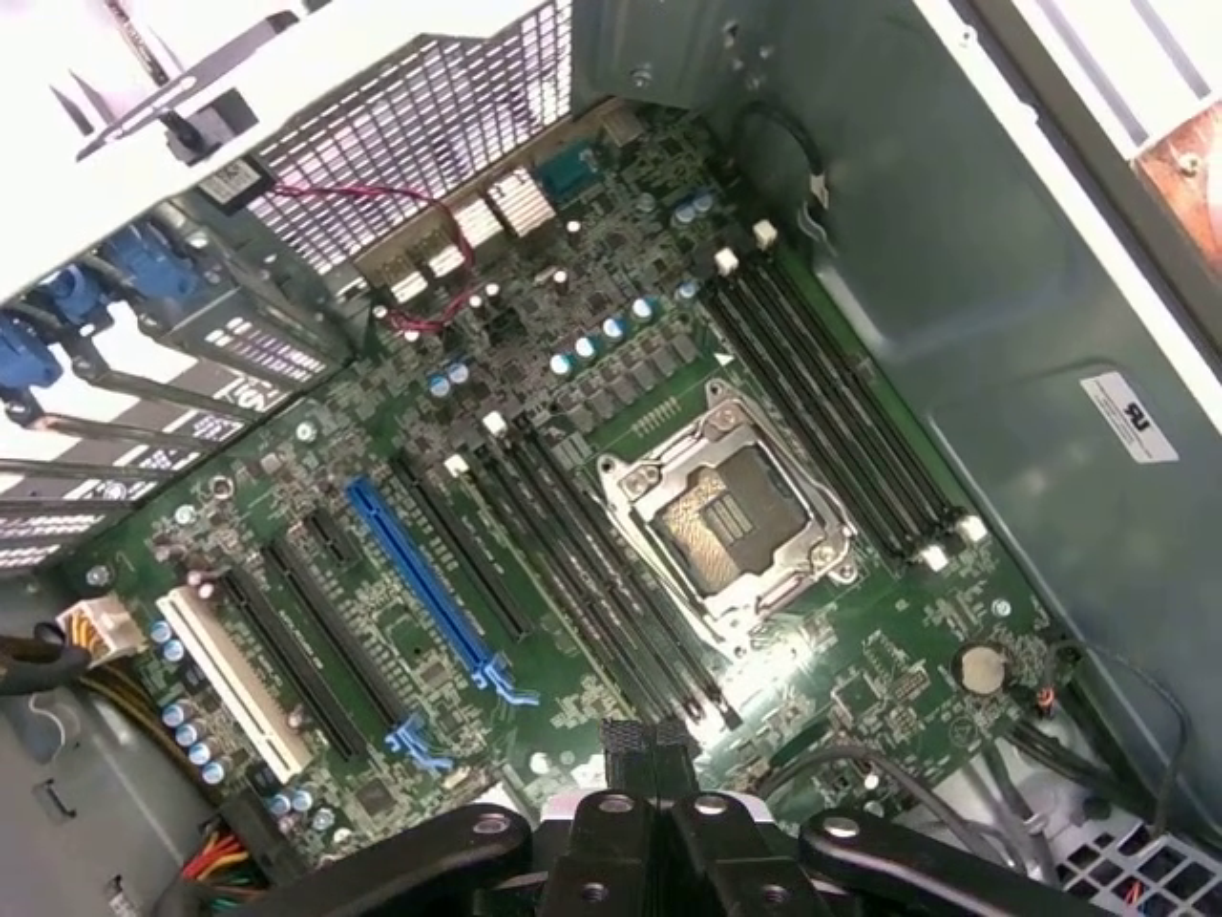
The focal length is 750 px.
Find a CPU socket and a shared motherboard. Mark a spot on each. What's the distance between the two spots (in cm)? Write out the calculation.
CPU socket: pixel (718, 505), depth ~ 31.5 cm
Shared motherboard: pixel (642, 491), depth ~ 31.0 cm
Offset across the image ~ 3.3 cm
Depth offset = 31.5 - 31.0 = 0.5 cm
Distance = sqrt(offset across the image**2 + depth offset**2) = sqrt(3.3**2 + 0.5**2) = 3.3 cm
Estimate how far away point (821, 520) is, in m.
0.316
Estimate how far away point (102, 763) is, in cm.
26.8
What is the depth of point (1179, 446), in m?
0.203
